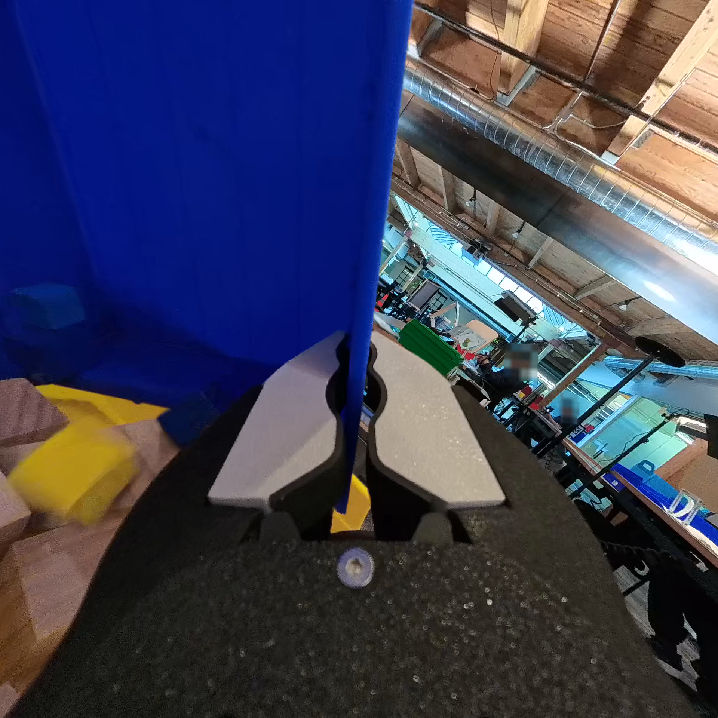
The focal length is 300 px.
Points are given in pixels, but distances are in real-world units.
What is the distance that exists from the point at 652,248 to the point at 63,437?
4344 millimetres

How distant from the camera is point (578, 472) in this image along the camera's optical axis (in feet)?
8.33

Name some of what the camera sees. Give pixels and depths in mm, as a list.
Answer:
- yellow cube [73, 474]: 156 mm
- yellow box [109, 404]: 186 mm

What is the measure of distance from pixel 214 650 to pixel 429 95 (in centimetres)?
438.7

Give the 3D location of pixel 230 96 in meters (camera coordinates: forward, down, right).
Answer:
(0.136, -0.119, -0.058)

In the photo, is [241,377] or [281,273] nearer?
[281,273]

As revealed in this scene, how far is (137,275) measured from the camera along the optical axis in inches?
7.55

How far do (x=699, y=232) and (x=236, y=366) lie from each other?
150.91 inches

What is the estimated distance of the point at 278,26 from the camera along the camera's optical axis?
4.85 inches

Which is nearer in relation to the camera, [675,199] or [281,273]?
[281,273]

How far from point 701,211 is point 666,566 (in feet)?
10.70

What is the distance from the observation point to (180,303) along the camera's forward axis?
197 mm

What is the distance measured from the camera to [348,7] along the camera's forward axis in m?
0.12

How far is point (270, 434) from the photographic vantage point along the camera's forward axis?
0.08m

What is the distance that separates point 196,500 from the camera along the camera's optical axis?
6.3 cm

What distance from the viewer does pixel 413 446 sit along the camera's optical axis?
0.246 ft

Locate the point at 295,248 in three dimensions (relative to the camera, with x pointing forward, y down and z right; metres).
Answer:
(0.162, -0.059, -0.034)

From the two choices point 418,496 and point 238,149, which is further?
point 238,149
